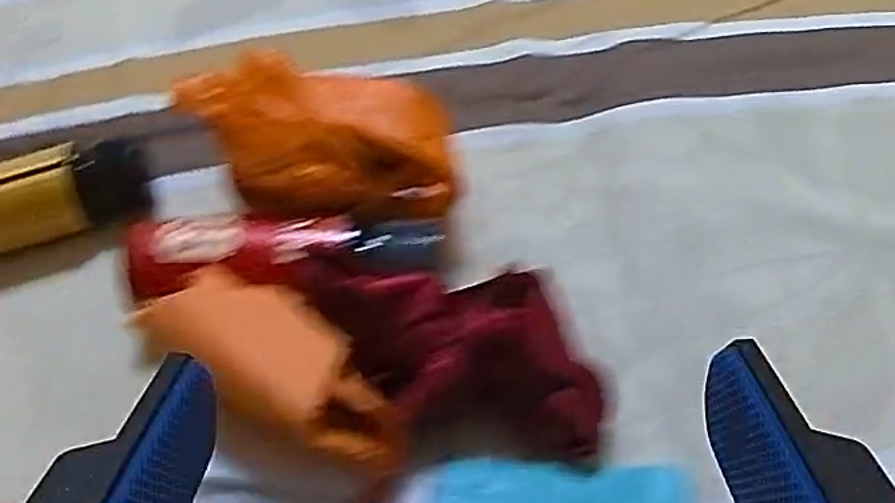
Would a small pan to the right move the orange plastic bag at (310, 142) closer to the edge of the picture? yes
Could the gripper sweep through the whole right half of the photo and hit the red bottle at (265, 250)? no
Starting from the middle of the photo, should the arm slide right or left to touch the orange plastic bag at (310, 142)? left
